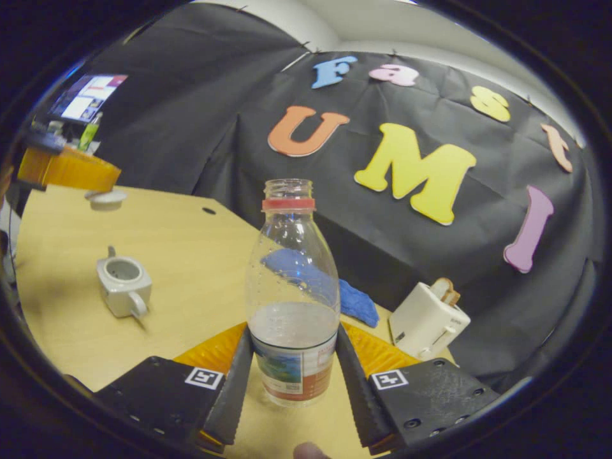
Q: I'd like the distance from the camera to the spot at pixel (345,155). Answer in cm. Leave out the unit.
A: 72.5
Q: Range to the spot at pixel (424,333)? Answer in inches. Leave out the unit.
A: 12.8
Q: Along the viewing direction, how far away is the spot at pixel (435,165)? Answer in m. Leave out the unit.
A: 0.577
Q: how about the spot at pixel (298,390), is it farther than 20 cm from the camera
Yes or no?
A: no
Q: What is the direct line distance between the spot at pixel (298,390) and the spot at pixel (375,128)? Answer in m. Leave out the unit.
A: 0.854
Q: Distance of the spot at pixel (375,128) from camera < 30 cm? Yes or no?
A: no
